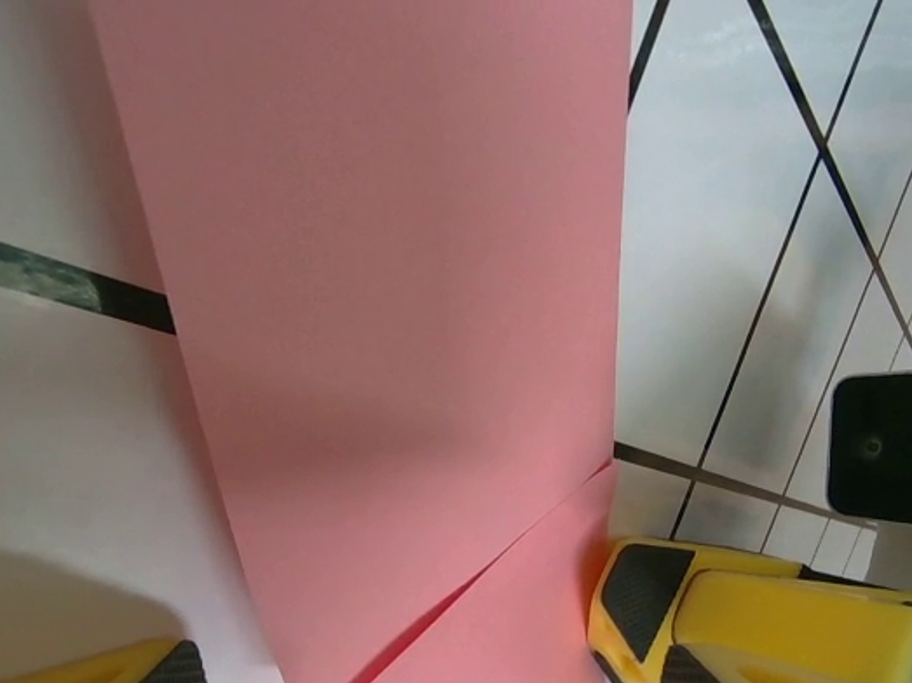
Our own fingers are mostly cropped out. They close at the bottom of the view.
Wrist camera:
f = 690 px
vertical aim offset for the white tile located at (717, 138), gripper frame (centimeters; positive means down): -6
the white tile located at (717, 138) horizontal side vs hand: right
jaws-to-salmon-pink paper sheet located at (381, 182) translation (centimeters; use signs: + is left and down and forward): (+1, -6, +3)
